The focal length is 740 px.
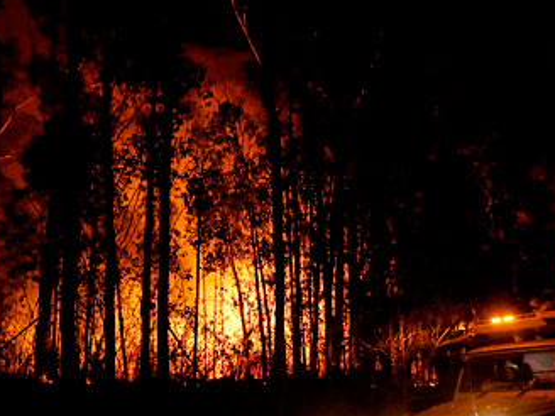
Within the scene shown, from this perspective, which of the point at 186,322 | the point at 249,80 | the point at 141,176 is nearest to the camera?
the point at 141,176

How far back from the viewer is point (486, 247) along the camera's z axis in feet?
56.5

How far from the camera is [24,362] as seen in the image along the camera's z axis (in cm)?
1575

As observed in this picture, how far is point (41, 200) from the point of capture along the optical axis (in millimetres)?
15348

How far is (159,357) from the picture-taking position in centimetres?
1479

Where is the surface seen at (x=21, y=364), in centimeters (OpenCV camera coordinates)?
(-559, 341, 1601)

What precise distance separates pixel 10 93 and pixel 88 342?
5.83 metres

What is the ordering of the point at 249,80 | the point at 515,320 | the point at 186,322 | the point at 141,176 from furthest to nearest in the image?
the point at 186,322, the point at 249,80, the point at 141,176, the point at 515,320

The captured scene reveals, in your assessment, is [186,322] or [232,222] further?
[186,322]

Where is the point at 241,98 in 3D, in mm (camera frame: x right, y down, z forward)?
(-903, -2679, 18088)

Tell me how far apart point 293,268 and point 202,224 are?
2761 millimetres

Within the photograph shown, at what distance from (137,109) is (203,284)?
9.20 meters

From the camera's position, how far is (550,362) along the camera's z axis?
25.2ft

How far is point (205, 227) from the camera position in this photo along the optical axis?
687 inches

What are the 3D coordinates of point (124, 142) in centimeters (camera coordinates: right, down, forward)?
(-316, -134, 1510)

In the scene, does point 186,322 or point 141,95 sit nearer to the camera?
point 141,95

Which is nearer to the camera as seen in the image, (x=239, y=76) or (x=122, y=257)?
(x=122, y=257)

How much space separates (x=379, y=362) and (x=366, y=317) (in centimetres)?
187

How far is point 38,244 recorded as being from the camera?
17.0 meters

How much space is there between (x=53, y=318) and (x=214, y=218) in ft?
14.1

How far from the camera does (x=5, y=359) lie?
16039 mm

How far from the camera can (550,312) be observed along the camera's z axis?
8.29m

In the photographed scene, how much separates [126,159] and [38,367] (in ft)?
14.1
